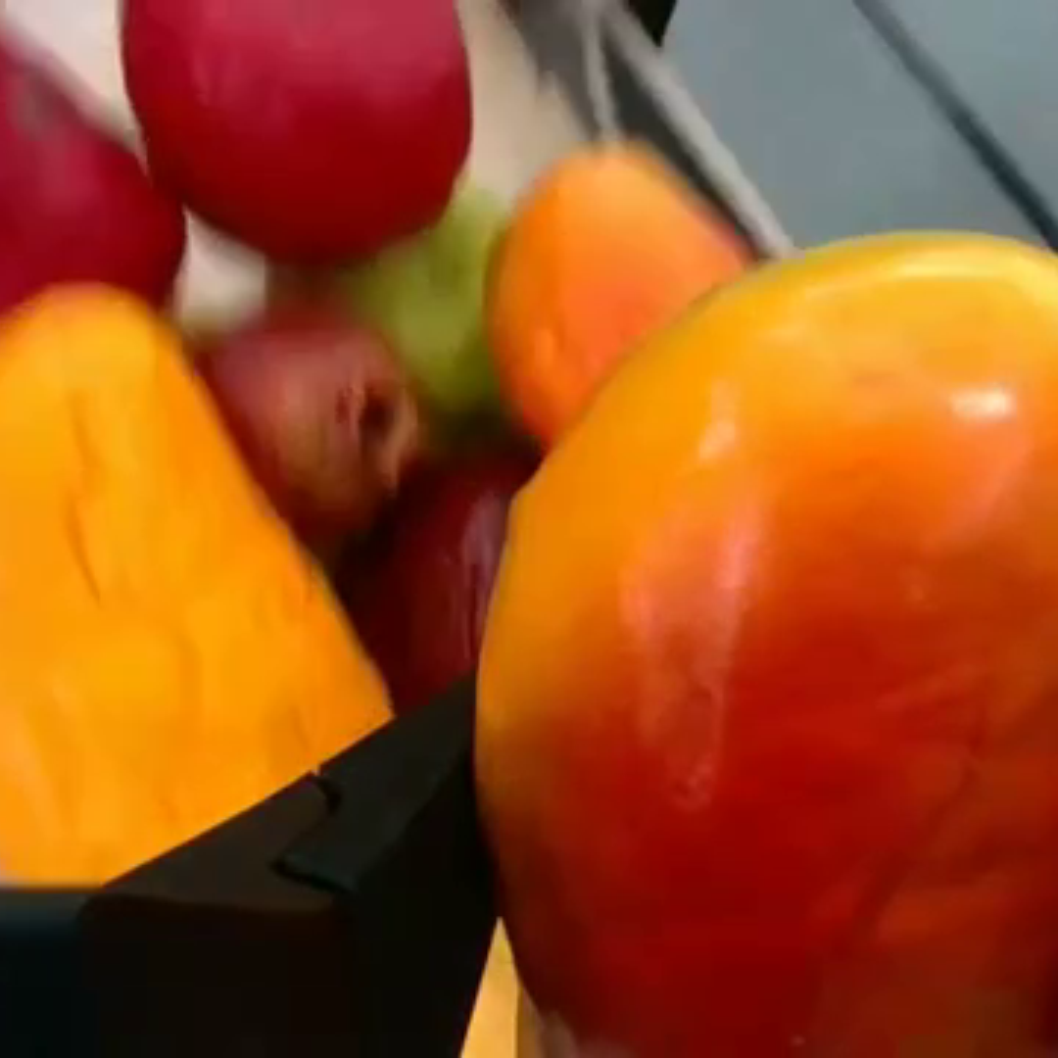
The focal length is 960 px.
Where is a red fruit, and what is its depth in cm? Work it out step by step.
Location: (295, 92)
Edge pixels: (142, 132), (468, 132)
Apparent span = 468 - 142 = 326 px
Physical span: about 5.6 cm
Distance = focal length * physical span / apparent span = 960 * 5.6 / 326 = 16.5 cm
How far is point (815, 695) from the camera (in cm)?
6.8
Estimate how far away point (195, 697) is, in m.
0.130
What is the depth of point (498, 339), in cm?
18.0
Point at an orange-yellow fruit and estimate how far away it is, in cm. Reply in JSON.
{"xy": [130, 671], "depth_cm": 12.8}
